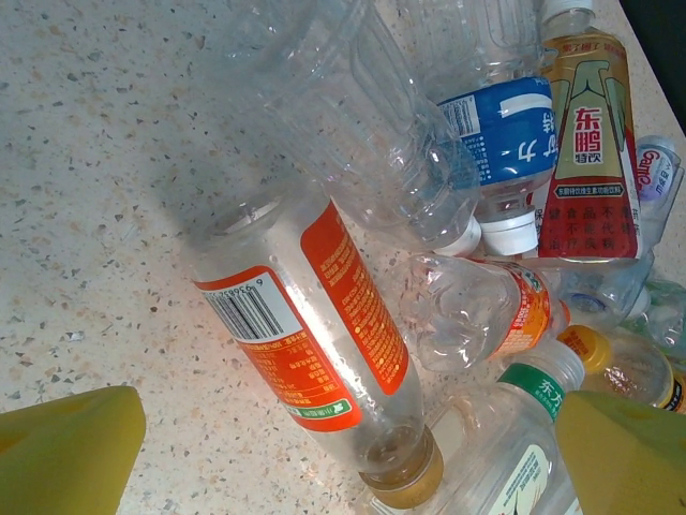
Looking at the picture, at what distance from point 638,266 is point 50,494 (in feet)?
1.15

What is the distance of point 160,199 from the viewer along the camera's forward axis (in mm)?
167

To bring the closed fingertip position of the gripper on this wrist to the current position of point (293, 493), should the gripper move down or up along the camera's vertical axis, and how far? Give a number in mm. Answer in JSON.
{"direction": "down", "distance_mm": 81}

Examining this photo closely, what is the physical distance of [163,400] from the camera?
169 millimetres

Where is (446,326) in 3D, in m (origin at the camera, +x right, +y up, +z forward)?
(0.046, -0.031, 0.186)

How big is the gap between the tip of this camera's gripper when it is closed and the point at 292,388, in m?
0.06

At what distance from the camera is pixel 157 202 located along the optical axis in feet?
0.55

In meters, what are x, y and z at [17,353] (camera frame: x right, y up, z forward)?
(-0.112, -0.033, 0.142)

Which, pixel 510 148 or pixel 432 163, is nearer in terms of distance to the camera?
pixel 432 163

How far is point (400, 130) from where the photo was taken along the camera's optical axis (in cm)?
15.0

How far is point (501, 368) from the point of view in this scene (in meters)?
0.29

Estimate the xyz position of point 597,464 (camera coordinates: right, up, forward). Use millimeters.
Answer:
(49, -40, 79)

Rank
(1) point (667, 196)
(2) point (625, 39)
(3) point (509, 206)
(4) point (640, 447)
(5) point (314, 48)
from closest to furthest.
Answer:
(4) point (640, 447) → (5) point (314, 48) → (3) point (509, 206) → (1) point (667, 196) → (2) point (625, 39)

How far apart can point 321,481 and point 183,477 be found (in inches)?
2.77

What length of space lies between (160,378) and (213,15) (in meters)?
0.15

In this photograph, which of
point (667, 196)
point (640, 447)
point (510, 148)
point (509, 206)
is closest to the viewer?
point (640, 447)

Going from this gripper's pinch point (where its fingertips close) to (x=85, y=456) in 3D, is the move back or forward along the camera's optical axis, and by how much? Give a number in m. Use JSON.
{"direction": "back", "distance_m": 0.018}

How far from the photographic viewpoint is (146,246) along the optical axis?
165mm

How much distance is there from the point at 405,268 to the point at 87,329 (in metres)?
0.14

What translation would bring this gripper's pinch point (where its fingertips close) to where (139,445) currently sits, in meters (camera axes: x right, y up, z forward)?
(-0.048, -0.009, 0.001)

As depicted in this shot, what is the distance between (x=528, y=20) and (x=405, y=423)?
0.20 m

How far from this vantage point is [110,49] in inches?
6.18

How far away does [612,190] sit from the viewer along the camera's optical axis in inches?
9.23

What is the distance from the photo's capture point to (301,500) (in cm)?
20.4

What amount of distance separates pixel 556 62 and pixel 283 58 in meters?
0.21

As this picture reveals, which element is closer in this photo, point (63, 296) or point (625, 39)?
point (63, 296)

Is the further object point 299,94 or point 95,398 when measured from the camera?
point 299,94
